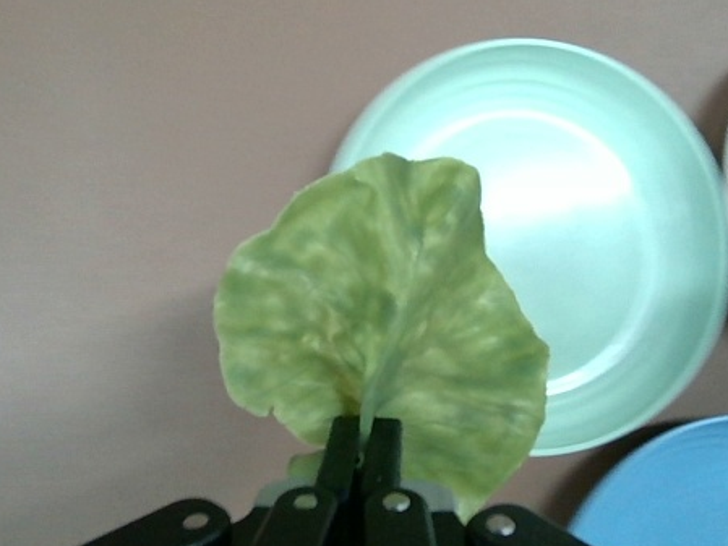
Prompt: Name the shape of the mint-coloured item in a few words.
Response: Round, like a circle.

Prompt: Depth to point x=184, y=2, please.
Response: I'd estimate 31.6 centimetres.

Prompt: Where along the depth axis is point x=112, y=540, counting from the camera?
Response: It's roughly 11.1 centimetres from the lens.

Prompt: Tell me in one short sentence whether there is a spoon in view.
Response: No, there is no spoon in view.

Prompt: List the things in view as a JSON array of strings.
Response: ["green leaf", "mint green plate", "blue dish", "black gripper"]

Prompt: At what distance from the camera does the lettuce near x=376, y=321 appear?
Response: The depth is 15.3 centimetres.

Prompt: Length of the straight line joining point x=430, y=337 and the lettuce near x=376, y=321?
Response: Estimated: 1.4 centimetres.

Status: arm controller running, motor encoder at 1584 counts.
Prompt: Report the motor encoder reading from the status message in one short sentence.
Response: The motor encoder is at 1584 counts.

